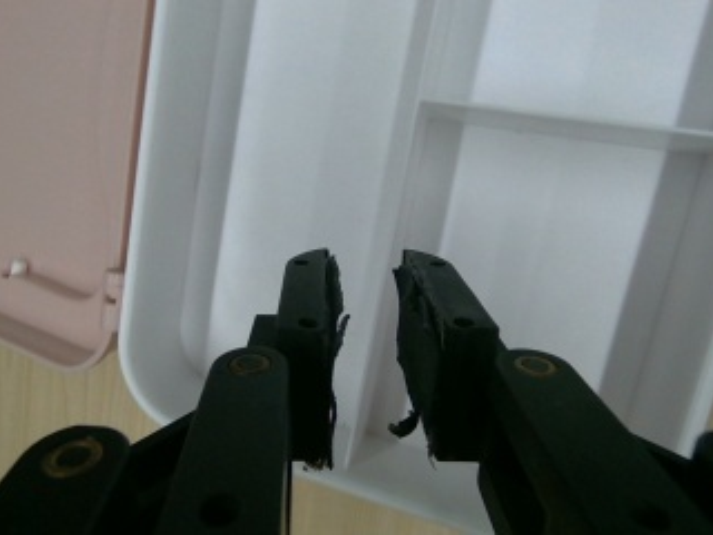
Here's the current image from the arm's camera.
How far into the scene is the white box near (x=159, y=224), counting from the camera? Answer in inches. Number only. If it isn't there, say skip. 6.0
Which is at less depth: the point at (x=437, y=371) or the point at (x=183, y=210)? point at (x=437, y=371)
